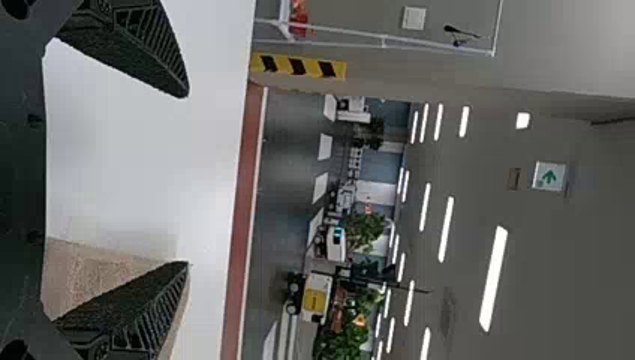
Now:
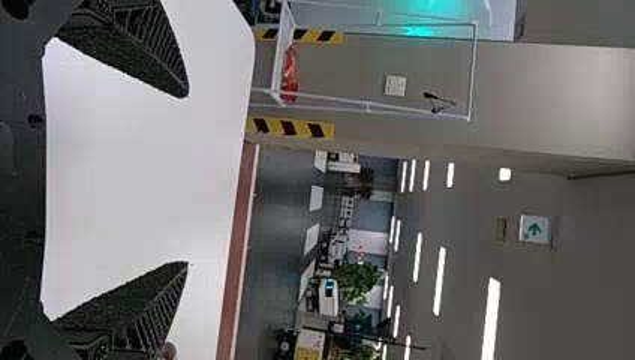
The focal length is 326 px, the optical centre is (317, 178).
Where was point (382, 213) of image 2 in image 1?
[391, 164]
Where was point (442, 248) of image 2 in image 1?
[450, 198]
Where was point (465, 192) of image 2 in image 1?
[478, 142]
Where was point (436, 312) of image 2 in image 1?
[441, 259]
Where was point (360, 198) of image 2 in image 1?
[369, 149]
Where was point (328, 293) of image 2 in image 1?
[336, 240]
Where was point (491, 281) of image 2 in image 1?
[499, 230]
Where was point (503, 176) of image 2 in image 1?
[521, 123]
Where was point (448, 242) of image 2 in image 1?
[457, 192]
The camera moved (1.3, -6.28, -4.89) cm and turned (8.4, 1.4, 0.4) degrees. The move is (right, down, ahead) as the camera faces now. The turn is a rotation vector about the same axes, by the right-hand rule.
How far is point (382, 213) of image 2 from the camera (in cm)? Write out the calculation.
In image 1: (391, 164)
Lens distortion: small
Corrected for the turn = (391, 164) rotated by (-8.4, -1.4, -0.4) degrees = (383, 211)
Disparity in y = 211 - 213 = -2 px, too small to triangulate
Depth by eye ≈ 1367.3 cm
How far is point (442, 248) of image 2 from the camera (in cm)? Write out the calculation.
In image 1: (450, 198)
Lens distortion: small
Corrected for the turn = (450, 198) rotated by (-8.4, -1.4, -0.4) degrees = (444, 245)
Disparity in y = 245 - 248 = -3 px, too small to triangulate
Depth by eye ≈ 619.7 cm
